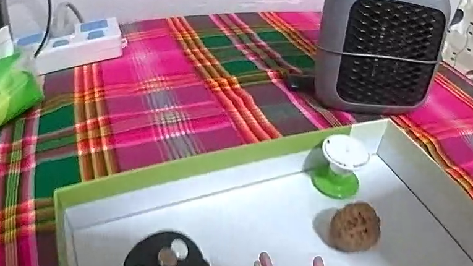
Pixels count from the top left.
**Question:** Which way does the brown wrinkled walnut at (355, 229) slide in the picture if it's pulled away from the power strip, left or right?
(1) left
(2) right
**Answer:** 2

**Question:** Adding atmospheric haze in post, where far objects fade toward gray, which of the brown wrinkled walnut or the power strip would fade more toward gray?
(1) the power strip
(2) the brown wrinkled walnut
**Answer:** 1

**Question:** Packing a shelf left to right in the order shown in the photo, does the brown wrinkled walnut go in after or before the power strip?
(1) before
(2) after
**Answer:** 2

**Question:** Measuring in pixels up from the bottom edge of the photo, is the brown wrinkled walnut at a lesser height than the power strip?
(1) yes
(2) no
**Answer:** 1

